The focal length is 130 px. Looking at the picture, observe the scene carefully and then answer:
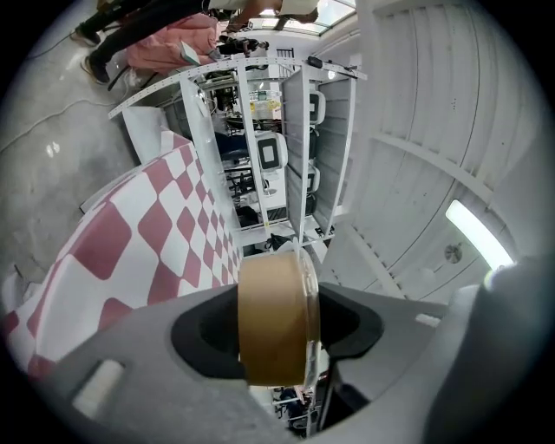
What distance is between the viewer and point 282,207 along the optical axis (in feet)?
16.900

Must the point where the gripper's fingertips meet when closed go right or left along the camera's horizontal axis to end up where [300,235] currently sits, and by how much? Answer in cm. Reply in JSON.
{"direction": "right", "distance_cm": 32.0}

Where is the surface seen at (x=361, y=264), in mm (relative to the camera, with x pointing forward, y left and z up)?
(2870, -2084, -1089)

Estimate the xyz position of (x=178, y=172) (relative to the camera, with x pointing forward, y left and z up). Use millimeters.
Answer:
(319, 295, 144)

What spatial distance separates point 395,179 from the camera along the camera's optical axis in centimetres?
162.2

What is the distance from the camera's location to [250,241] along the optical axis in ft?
7.815

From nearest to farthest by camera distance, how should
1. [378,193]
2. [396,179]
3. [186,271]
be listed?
[186,271], [396,179], [378,193]

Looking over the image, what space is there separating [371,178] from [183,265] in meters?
2.892

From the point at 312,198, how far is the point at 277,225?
0.982 m

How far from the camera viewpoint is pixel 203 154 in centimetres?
90.2

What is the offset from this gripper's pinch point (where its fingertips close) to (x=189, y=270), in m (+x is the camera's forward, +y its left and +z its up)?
(0.179, 0.236, -0.077)

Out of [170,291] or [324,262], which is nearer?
[170,291]

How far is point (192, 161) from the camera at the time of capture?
0.425 metres

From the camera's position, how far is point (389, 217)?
6.291 ft

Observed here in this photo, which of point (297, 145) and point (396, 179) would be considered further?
point (396, 179)

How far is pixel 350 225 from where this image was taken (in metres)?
3.083

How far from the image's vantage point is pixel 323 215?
199.7 cm

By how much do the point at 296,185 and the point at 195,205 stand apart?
132.8 centimetres

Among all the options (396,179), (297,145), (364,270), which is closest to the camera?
(297,145)

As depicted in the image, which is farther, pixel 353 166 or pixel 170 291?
pixel 353 166

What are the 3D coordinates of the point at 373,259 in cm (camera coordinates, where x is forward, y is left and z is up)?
(238.3, -204.3, -83.9)

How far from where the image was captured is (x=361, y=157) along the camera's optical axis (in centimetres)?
190.9

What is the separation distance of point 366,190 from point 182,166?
294.3 centimetres

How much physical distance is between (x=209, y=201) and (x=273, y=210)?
458.3 centimetres

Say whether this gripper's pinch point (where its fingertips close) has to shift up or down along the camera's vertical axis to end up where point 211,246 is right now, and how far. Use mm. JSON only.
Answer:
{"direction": "down", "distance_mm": 46}

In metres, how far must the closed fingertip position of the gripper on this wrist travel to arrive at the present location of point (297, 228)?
1.826

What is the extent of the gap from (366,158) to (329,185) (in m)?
1.123
